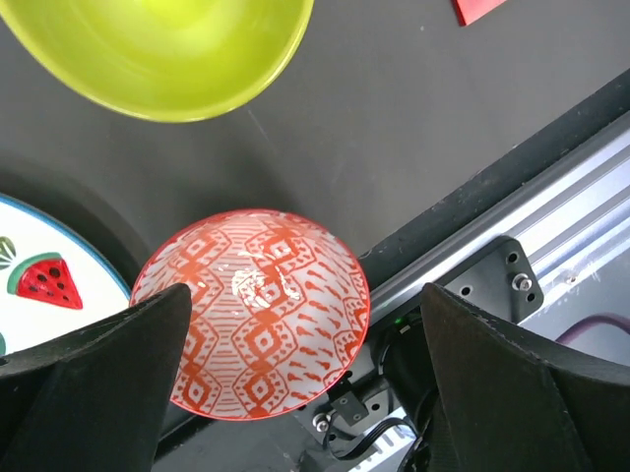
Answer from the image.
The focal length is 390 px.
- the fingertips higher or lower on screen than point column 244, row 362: higher
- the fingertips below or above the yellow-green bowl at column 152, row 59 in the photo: below
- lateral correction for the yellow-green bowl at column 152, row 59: left
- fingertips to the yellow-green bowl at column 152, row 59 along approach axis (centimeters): 9.3
